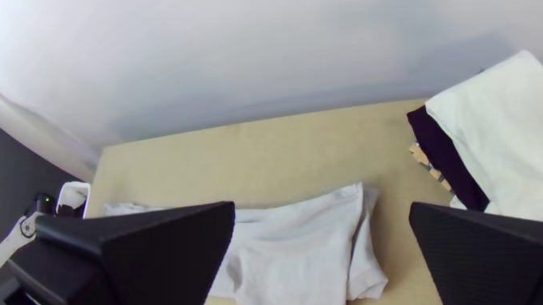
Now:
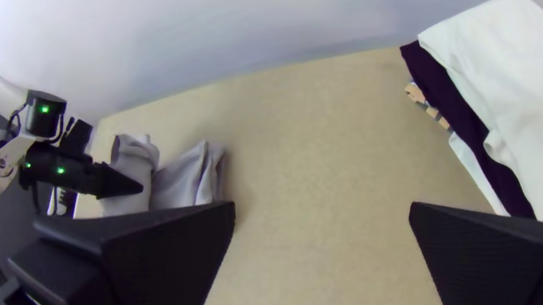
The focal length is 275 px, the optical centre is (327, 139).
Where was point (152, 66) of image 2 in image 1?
[154, 99]
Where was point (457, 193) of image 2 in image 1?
hidden
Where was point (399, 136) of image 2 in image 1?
[401, 196]
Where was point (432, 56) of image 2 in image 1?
[438, 125]
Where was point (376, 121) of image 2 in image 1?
[379, 180]
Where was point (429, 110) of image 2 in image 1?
[432, 171]
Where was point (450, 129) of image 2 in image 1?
[451, 192]
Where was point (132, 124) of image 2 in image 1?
[134, 156]
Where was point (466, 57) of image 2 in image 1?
[471, 130]
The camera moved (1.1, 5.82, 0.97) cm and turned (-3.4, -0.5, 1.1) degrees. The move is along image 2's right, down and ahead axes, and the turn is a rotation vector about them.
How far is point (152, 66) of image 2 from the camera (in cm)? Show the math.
Match in image 1: (154, 99)
Lens distortion: too large to triangulate
Depth by eye ≈ 58.0 cm
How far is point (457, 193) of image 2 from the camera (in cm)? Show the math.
Match in image 1: hidden, so can't triangulate
Depth by eye ≈ 29.9 cm
